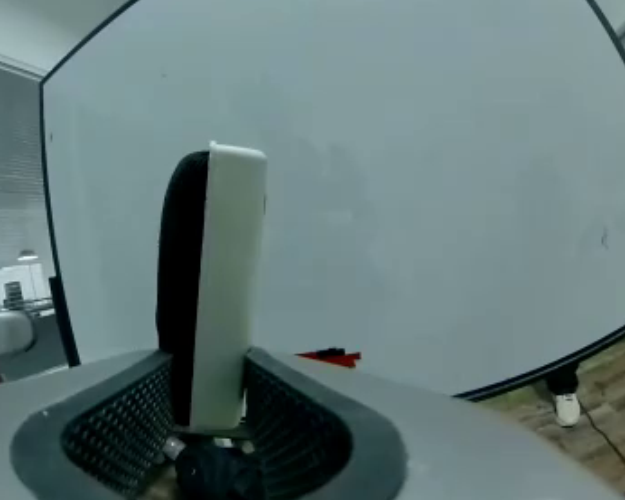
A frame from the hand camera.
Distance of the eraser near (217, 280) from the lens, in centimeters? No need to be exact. 10cm.
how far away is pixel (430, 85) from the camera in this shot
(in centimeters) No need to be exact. 31cm.
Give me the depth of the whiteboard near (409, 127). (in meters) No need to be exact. 0.32m.
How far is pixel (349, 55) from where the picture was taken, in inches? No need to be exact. 12in.
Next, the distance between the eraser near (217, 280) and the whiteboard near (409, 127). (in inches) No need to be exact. 12in.
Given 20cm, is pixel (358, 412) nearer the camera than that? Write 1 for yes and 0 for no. 1
